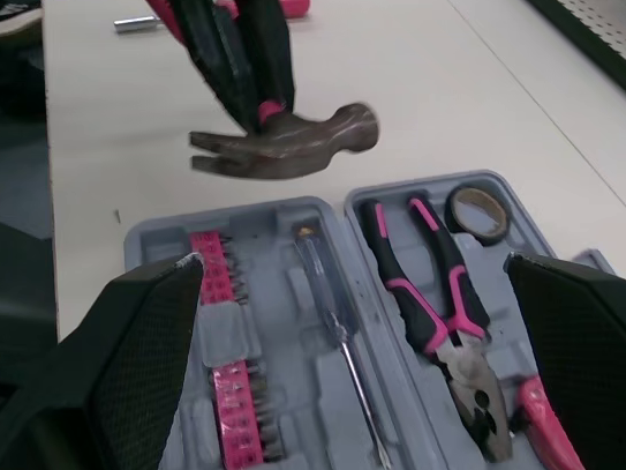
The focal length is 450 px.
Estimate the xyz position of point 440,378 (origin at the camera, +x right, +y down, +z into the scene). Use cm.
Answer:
(6.5, 7.2, 22.7)

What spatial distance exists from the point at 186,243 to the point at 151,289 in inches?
7.53

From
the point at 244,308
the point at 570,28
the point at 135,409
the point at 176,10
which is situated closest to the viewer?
the point at 135,409

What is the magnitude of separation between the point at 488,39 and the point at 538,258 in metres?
0.413

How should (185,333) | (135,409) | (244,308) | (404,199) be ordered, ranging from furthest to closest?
(404,199) > (244,308) > (185,333) > (135,409)

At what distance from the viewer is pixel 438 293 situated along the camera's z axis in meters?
0.258

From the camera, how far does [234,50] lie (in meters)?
0.172

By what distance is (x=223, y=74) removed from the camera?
6.71 inches

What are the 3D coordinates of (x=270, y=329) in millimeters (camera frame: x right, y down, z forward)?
(-22, 49, 237)

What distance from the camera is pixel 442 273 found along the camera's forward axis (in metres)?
0.263

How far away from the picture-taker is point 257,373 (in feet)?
0.727

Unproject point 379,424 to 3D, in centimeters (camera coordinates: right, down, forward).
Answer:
(3.1, 8.9, 21.2)

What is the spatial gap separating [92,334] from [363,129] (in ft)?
0.458

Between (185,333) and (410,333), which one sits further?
(410,333)

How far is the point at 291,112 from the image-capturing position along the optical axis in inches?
7.28

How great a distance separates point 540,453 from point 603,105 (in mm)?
324

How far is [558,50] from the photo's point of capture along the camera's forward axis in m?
0.437

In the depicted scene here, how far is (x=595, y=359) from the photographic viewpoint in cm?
7.0

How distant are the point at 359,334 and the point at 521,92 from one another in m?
0.287

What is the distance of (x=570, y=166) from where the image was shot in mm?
344

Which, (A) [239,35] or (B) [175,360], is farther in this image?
(A) [239,35]

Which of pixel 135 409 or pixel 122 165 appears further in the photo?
pixel 122 165

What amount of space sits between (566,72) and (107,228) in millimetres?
422
